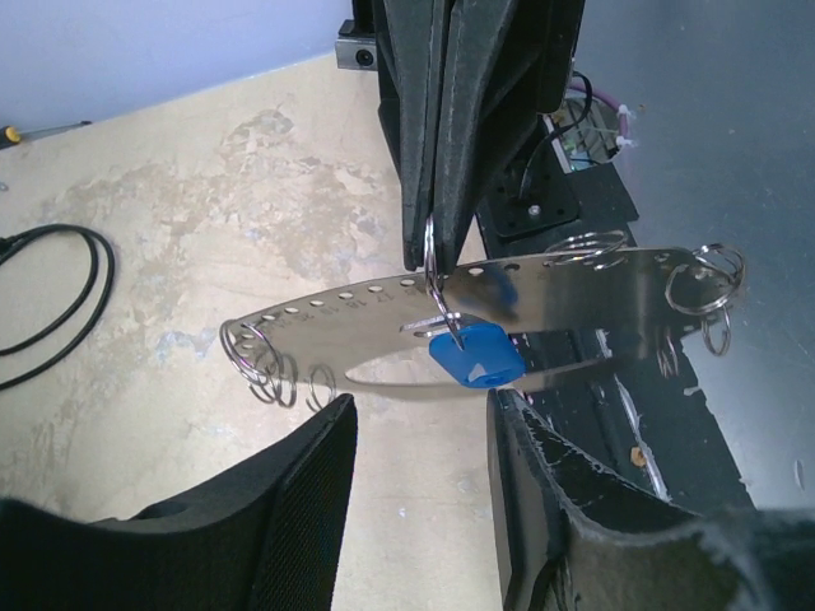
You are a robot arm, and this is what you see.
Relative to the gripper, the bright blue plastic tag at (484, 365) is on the right.
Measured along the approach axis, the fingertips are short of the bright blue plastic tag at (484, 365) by 0.7cm.
